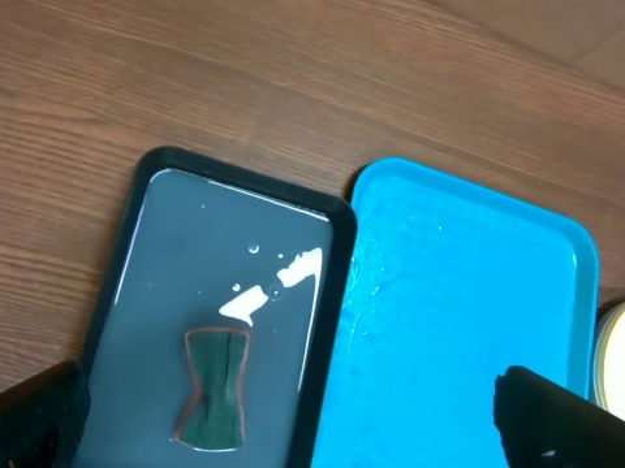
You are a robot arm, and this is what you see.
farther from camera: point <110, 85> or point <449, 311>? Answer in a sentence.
Point <449, 311> is deeper.

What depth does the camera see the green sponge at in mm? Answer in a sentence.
It's 326 mm away.

